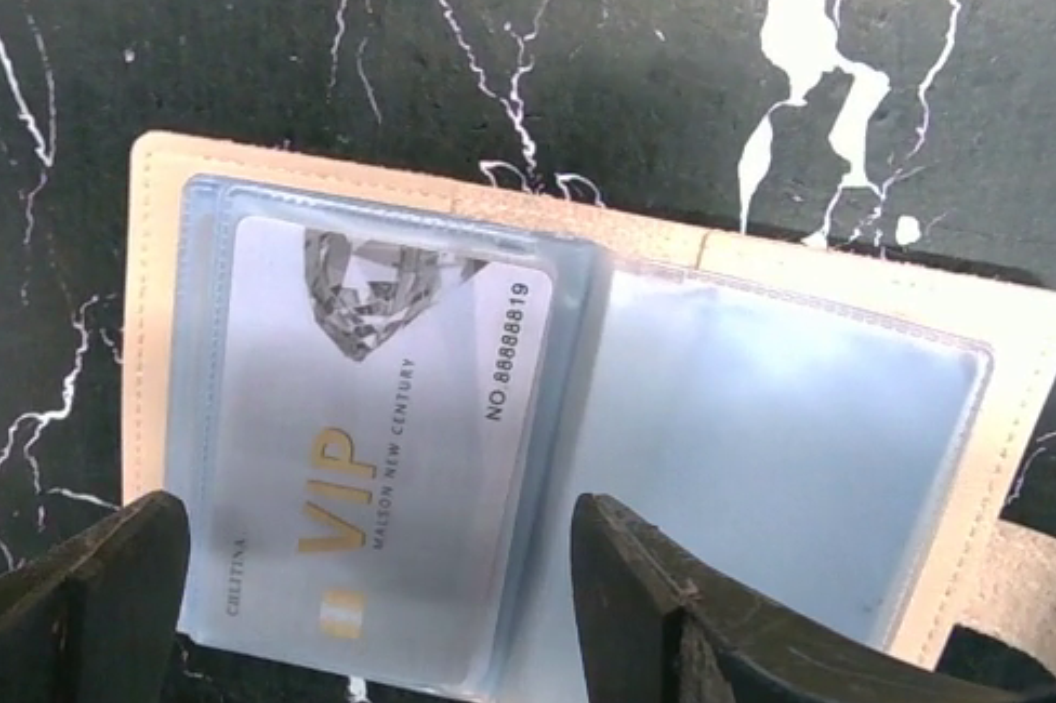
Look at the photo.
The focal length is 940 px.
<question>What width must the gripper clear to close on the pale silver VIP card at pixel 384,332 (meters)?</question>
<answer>0.059 meters</answer>
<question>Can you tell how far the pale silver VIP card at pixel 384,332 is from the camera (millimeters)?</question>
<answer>166 millimeters</answer>
